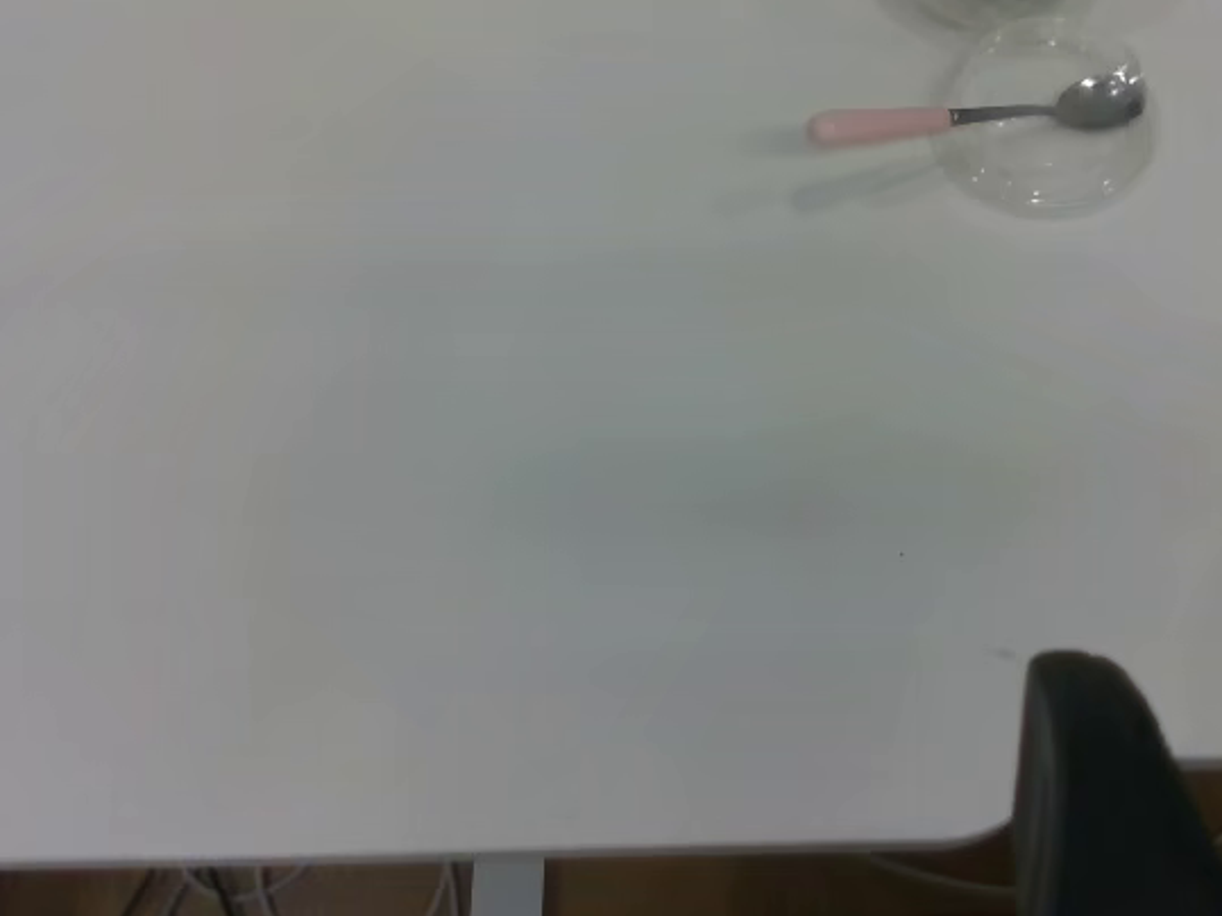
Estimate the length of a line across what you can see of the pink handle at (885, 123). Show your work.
Physical size: about 5.8 cm
Endpoints: (808, 131), (950, 117)
Size in the image = sqrt((950 - 808)^2 + (131 - 117)^2) = 143 px
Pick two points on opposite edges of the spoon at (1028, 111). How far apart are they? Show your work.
Physical size: about 13.5 cm
Endpoints: (813, 142), (1146, 95)
Size in the image = sqrt((1146 - 813)^2 + (142 - 95)^2) = 336 px
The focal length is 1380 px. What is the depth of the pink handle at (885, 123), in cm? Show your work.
Depth = focal length * physical size / size in the image = 1380 * 5.8 / 143 = 56.0 cm
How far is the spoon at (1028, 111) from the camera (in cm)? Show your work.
Depth = focal length * physical size / size in the image = 1380 * 13.5 / 336 = 55.4 cm
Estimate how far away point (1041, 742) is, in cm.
11.1
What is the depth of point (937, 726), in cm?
46.2
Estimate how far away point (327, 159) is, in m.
0.559
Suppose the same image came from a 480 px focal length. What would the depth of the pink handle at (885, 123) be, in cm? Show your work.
Depth = focal length * physical size / size in the image = 480 * 5.8 / 143 = 19.5 cm
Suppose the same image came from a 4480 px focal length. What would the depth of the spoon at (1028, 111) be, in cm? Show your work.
Depth = focal length * physical size / size in the image = 4480 * 13.5 / 336 = 180.0 cm
